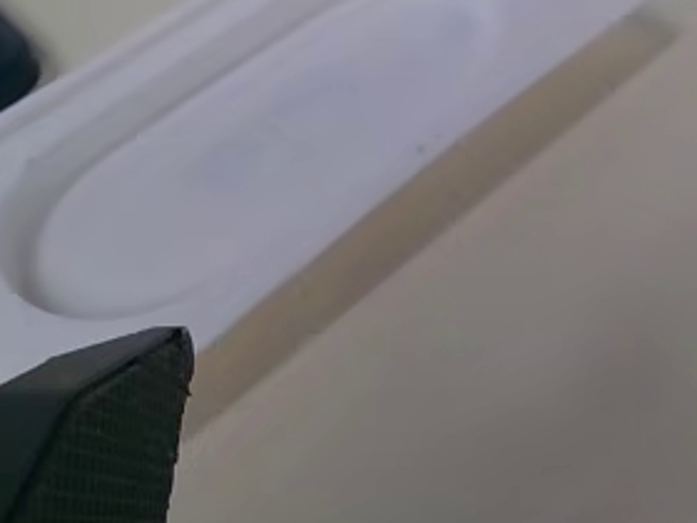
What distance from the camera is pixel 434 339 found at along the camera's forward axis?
0.178 metres

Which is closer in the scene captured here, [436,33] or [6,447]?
[6,447]

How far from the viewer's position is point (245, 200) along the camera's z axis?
0.684 ft

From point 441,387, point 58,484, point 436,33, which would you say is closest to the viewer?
point 58,484

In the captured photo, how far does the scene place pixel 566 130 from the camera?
20.2 centimetres

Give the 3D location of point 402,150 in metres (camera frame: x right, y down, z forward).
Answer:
(0.012, -0.023, 0.207)

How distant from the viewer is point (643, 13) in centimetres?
21.7

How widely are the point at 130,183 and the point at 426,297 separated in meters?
0.074

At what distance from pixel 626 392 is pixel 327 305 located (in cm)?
5.8

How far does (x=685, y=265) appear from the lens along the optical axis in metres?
0.177

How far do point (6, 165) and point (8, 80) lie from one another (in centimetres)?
2.5

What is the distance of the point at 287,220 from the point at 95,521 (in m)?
0.130

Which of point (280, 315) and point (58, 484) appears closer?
point (58, 484)

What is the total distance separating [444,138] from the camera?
20.6 centimetres

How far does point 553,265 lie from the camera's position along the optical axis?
0.183 metres

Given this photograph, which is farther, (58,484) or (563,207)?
(563,207)

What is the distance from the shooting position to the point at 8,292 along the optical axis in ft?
0.669

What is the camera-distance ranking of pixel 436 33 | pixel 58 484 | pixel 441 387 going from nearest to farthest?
1. pixel 58 484
2. pixel 441 387
3. pixel 436 33

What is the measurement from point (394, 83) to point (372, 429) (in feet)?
0.280

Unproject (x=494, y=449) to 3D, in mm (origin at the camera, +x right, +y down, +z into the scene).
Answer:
(25, 32, 162)

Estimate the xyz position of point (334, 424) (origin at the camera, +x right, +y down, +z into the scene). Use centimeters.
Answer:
(-0.2, 2.8, 17.1)

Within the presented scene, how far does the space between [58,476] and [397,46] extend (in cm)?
17.1

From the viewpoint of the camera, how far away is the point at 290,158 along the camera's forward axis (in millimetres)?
213
